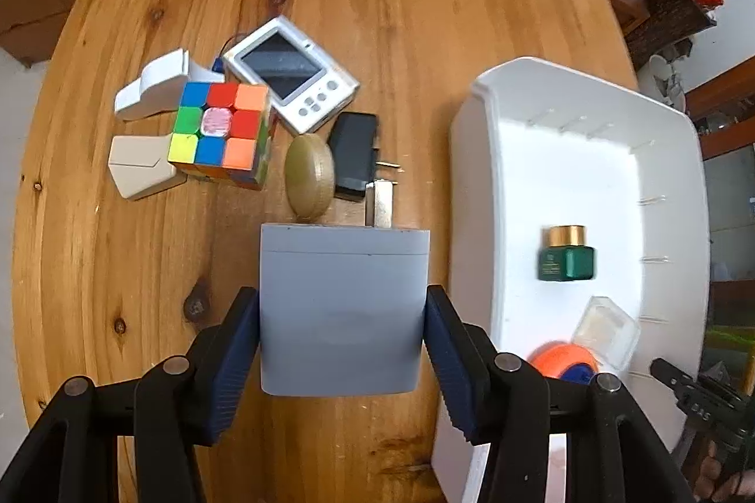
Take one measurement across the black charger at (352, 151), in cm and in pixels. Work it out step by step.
Actual span ≈ 6.1 cm
Opposite edges: (351, 200), (353, 112)
Span in the image = √((353 − 351)² + (200 − 112)²) = 88 px
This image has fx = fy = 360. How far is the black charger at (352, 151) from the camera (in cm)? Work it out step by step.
Distance = focal length × actual span ÷ span in the image = 360 × 6.1 ÷ 88 = 25.0 cm
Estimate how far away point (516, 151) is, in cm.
26.8
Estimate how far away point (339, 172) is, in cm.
23.1
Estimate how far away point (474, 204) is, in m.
0.205
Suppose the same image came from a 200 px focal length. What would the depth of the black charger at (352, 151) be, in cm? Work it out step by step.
Distance = focal length × actual span ÷ span in the image = 200 × 6.1 ÷ 88 = 13.9 cm
